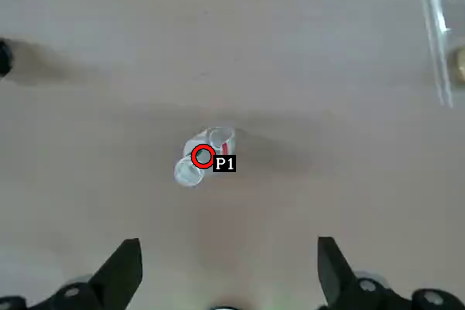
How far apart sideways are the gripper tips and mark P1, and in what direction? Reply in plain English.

6.0 cm left.

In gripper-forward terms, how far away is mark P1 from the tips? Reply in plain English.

Something like 29.2 cm.

